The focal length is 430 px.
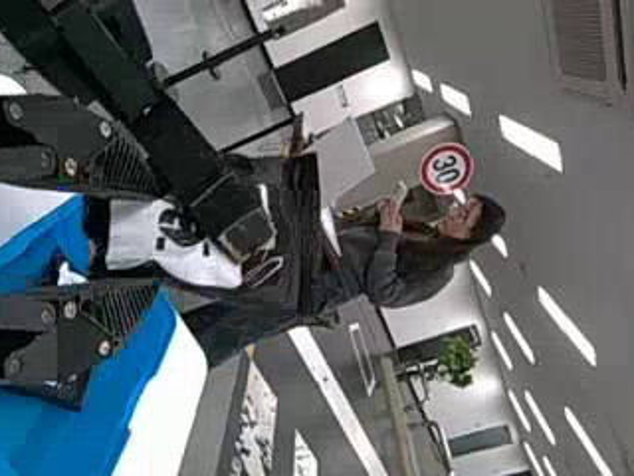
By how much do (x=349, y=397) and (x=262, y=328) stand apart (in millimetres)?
3790

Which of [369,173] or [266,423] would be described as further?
[266,423]

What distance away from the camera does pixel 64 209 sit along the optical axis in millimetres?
502

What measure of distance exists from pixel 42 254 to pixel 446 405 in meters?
8.232

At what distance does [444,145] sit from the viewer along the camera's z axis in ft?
11.986

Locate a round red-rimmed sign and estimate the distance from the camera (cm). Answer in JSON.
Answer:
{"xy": [446, 169], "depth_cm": 375.7}

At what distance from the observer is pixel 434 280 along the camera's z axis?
1641 millimetres

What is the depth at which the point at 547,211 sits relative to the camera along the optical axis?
4356 mm

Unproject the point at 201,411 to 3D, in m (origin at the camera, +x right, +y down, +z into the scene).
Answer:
(-0.583, 0.869, 2.122)

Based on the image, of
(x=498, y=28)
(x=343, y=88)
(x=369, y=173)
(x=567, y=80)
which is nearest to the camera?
(x=369, y=173)

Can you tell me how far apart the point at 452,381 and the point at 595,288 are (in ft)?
13.265

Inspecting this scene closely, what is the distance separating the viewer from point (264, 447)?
2.610 metres

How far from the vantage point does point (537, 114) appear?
384.8 cm

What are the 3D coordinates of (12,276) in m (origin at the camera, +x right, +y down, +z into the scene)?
(-0.349, 0.044, 0.471)

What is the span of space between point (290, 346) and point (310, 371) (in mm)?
435

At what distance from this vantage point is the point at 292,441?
302.8 cm

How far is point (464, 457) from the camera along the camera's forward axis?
7827 millimetres

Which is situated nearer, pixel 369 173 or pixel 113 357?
pixel 113 357
